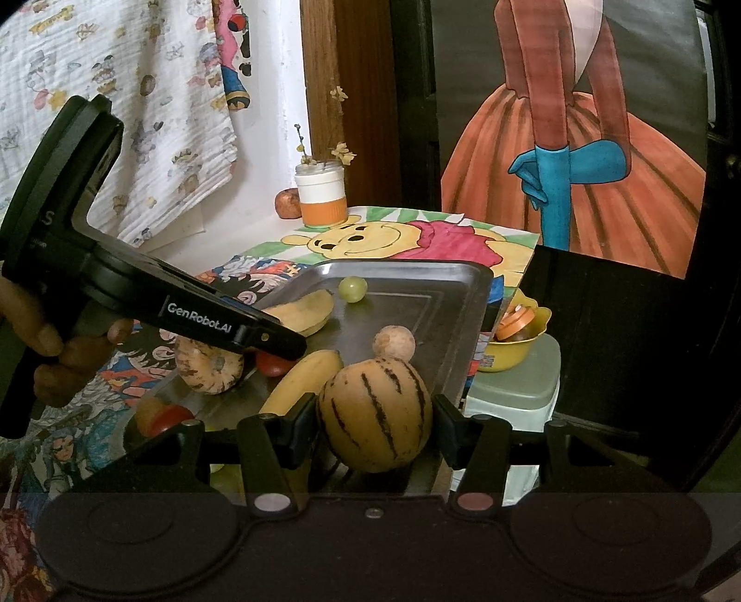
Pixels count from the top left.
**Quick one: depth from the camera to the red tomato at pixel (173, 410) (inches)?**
I'd say 7.0 in.

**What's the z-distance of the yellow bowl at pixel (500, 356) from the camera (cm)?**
Somewhere near 58.3 cm.

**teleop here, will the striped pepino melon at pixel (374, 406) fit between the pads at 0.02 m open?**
no

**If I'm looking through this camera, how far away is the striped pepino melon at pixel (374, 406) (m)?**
The depth is 0.120 m.

